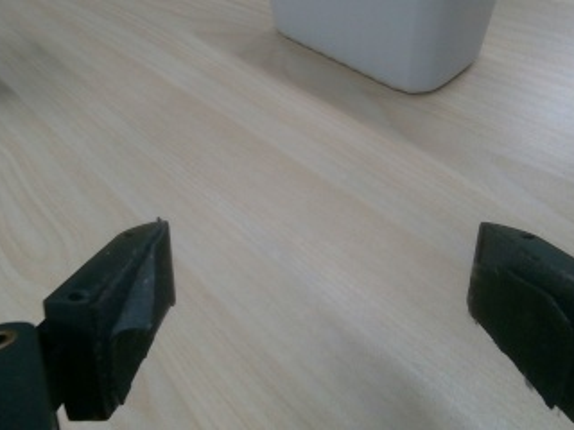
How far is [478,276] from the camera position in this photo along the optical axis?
0.310 feet

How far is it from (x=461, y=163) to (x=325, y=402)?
0.134m

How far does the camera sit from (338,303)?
0.535 feet

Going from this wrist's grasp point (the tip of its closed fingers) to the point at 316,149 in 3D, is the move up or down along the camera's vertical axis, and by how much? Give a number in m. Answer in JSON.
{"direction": "up", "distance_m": 0.043}

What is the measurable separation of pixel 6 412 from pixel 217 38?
0.987ft

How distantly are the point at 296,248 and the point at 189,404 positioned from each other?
7.8 centimetres

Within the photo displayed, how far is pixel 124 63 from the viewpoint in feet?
0.974

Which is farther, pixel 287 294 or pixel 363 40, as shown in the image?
pixel 363 40

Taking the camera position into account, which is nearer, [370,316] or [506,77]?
[370,316]

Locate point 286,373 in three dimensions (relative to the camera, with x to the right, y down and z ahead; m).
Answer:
(0.000, 0.061, 0.149)

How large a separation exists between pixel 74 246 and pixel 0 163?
99mm

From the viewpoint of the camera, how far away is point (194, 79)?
272 mm

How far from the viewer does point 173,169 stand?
222mm

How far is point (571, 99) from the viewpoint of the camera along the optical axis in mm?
217

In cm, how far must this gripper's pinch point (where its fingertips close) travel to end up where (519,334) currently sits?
5.4

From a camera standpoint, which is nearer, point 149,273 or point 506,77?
point 149,273

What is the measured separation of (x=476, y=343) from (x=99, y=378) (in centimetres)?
13.4

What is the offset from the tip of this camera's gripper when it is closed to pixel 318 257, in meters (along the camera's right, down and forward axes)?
(0.006, 0.013, 0.065)

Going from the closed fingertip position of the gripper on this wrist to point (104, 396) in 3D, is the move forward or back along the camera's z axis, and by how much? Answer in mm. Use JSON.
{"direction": "back", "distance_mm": 45}

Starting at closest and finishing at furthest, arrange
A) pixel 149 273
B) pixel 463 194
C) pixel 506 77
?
1. pixel 149 273
2. pixel 463 194
3. pixel 506 77

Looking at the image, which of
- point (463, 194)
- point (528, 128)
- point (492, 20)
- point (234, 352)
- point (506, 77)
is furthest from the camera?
point (492, 20)

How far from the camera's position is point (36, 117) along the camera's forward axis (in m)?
0.269

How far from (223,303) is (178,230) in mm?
49

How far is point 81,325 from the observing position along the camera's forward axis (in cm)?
6.3

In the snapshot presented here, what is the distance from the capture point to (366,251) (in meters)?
0.176

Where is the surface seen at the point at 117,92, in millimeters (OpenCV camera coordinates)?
(-120, -87, 275)

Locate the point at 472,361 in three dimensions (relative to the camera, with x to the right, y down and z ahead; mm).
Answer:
(69, 54, 144)
